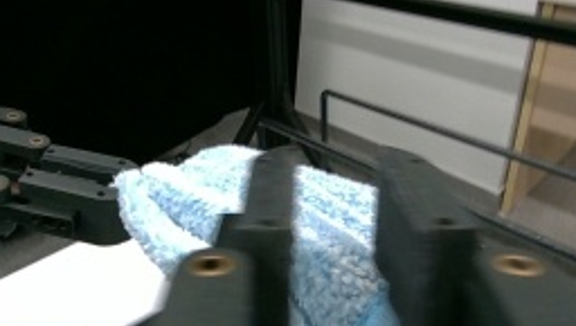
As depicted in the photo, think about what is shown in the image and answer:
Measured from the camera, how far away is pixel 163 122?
65.56 inches

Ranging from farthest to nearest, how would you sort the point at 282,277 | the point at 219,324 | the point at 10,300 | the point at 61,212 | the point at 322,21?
the point at 322,21, the point at 10,300, the point at 61,212, the point at 282,277, the point at 219,324

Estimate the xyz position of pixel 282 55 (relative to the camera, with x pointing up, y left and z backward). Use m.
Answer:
(0.345, 0.018, -1.555)

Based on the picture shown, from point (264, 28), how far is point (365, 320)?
147.6cm

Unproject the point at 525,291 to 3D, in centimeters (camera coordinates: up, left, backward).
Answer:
(-1.6, -3.0, -6.2)

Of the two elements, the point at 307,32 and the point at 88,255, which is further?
the point at 307,32

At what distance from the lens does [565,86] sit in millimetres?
1280

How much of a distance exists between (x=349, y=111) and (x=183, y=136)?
615 millimetres

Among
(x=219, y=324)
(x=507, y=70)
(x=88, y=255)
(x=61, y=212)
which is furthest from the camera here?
(x=507, y=70)

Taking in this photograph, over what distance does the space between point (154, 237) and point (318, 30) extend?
5.599 ft

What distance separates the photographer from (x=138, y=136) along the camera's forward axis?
1.623 metres

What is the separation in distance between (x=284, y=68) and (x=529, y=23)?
2.628ft

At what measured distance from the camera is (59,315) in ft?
1.638

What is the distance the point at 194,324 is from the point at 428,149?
65.04 inches

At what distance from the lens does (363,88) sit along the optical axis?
1733 mm

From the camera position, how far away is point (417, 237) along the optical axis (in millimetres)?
74

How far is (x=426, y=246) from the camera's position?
0.240ft

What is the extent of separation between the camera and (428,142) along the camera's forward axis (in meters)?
1.624

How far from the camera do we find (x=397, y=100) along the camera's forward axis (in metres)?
1.645

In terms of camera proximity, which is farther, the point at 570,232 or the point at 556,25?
the point at 570,232

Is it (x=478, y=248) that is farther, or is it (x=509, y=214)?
(x=509, y=214)

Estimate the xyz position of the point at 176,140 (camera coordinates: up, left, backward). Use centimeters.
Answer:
(8.1, 39.4, -173.8)

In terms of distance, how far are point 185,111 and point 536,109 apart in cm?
111.2
